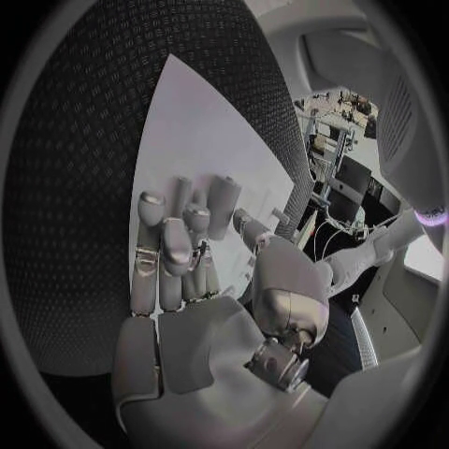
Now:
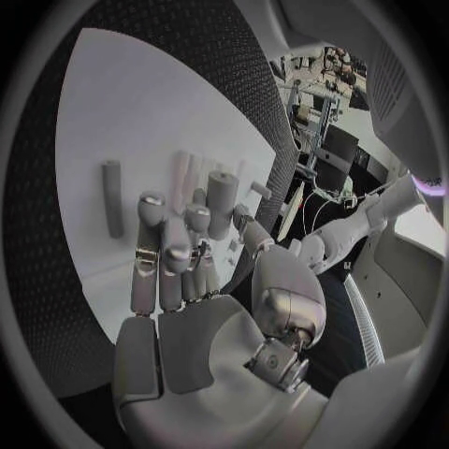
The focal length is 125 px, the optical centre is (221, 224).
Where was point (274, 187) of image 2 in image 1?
[289, 213]
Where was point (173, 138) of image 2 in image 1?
[224, 167]
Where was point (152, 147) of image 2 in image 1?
[210, 171]
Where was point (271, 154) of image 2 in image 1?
[290, 183]
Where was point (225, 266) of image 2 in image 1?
[241, 279]
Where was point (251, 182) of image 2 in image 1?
[272, 208]
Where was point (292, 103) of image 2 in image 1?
[309, 133]
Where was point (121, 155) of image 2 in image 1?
[187, 172]
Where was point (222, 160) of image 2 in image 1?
[253, 188]
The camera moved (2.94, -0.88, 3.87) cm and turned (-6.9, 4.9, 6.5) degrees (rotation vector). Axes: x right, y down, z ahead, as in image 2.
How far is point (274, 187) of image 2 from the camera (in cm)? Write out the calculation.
Same point in image 1: (289, 213)
Lens distortion: too large to triangulate
Estimated depth ≈ 41.1 cm
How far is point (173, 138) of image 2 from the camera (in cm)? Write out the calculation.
Same point in image 1: (224, 167)
Lens distortion: too large to triangulate
Estimated depth ≈ 10.3 cm
